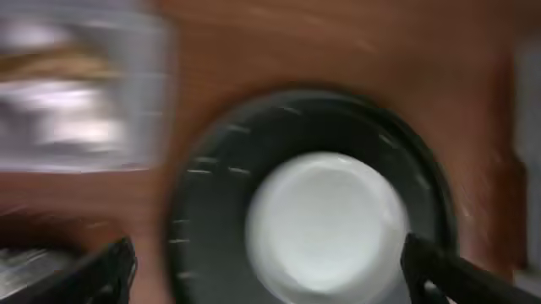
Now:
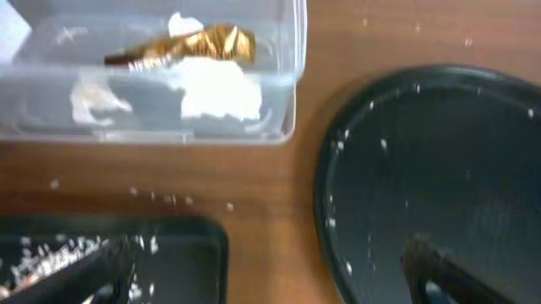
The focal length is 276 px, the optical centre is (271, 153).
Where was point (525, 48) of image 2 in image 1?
[430, 58]
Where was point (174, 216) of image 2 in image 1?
[55, 231]
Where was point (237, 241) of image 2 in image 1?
hidden
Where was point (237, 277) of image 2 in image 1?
hidden
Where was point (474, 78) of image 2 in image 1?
[352, 103]
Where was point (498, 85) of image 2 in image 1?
[373, 113]
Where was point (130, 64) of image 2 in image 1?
out of view
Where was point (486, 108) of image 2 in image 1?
[355, 135]
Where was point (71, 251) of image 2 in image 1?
out of view
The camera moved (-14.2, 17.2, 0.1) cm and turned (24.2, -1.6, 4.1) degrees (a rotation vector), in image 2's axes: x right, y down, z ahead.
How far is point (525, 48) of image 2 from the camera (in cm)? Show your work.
Match in image 1: (430, 58)
Lens distortion: small
Corrected for the turn = (430, 58) rotated by (-24.2, 1.6, -4.1) degrees = (428, 167)
Disparity in y = 167 - 48 = 119 px
Pixels from centre = 167 - 153 = 14 px
Depth = (focal length · move down - pixels from centre · move ahead) / disparity = (276 · 17.2 - 14 · 0.1) / 119 = (4747.2 - 1.4) / 119 = 4745.8 / 119 = 39.9 cm
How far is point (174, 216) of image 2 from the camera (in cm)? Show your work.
Match in image 1: (55, 231)
Lens distortion: small
Corrected for the turn = (55, 231) rotated by (-24.2, 1.6, -4.1) degrees = (24, 401)
Disparity in y = 401 - 216 = 185 px
Pixels from centre = 401 - 153 = 248 px
Depth = (focal length · move down - pixels from centre · move ahead) / disparity = (276 · 17.2 - 248 · 0.1) / 185 = (4747.2 - 24.8) / 185 = 4722.4 / 185 = 25.5 cm
